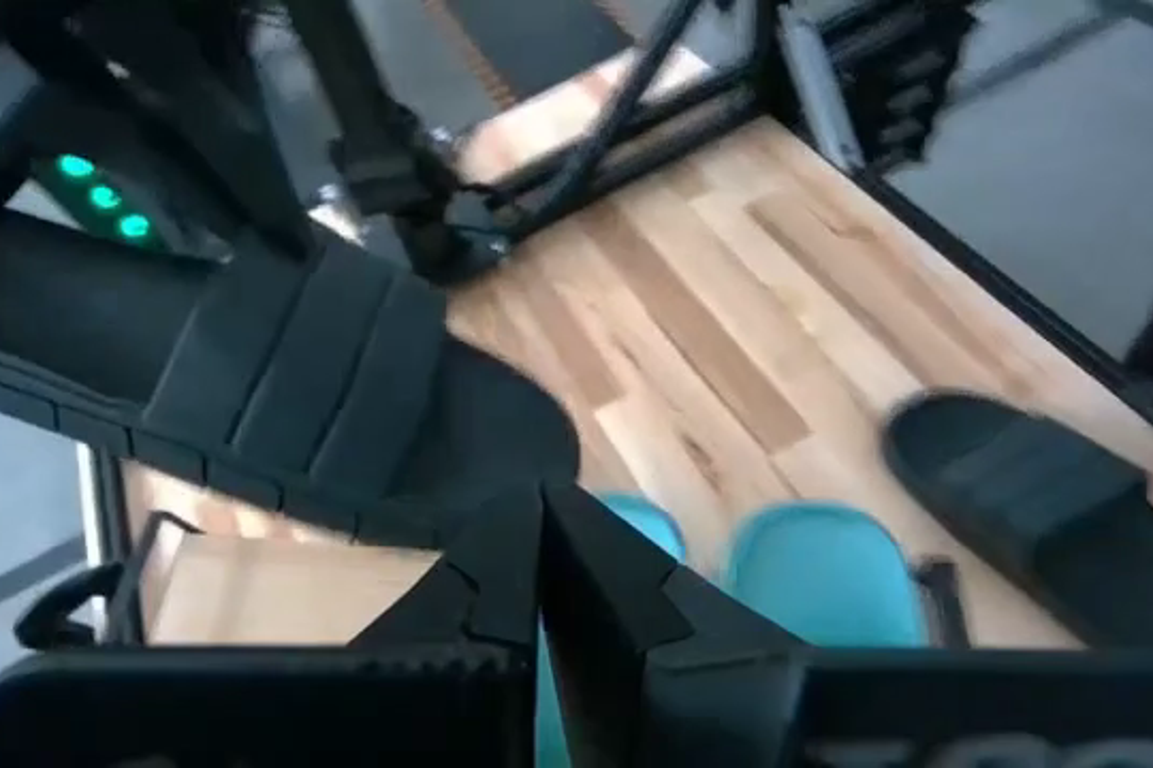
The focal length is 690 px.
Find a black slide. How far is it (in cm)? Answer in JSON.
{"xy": [1032, 493], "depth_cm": 40.3}
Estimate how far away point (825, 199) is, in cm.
62.5
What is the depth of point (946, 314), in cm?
53.9
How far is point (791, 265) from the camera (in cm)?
59.7
